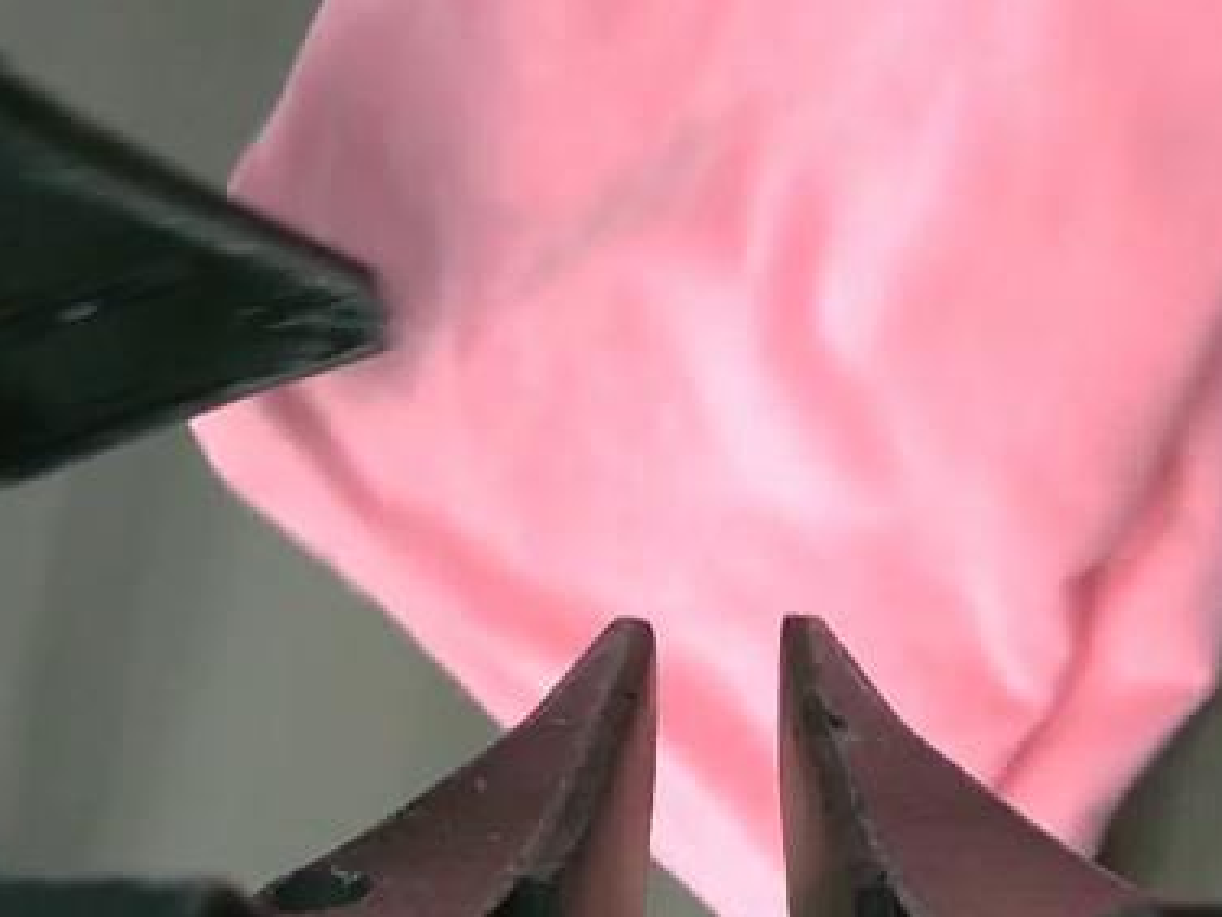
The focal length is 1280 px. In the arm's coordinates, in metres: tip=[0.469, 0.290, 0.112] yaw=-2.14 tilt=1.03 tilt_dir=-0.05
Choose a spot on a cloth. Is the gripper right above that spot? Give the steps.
Cloth: pixel (859, 128)
Spot straight below the gripper: (1012, 580)
Offset right in the picture: about -0.028 m
Offset up in the picture: about 0.077 m
Picture right, in the arm's axes = (cos(yaw), sin(yaw)) = (cos(-2.14), sin(-2.14)) = (-0.539, -0.842)
Picture up, in the arm's axes = (-sin(yaw), cos(yaw)) = (0.842, -0.539)
Move = offset right * picture right + offset up * picture up = -0.028 * (-0.539, -0.842) + 0.077 * (0.842, -0.539) = (0.080, -0.018) m
Target = tip + move = (0.469, 0.290) + (0.080, -0.018) = (0.549, 0.272) m
Length of the move = sqrt(0.080^2 + (-0.018)^2) = 0.082 m
Lined up (within 0.02 m)? 0.082 >= 0.02, so no
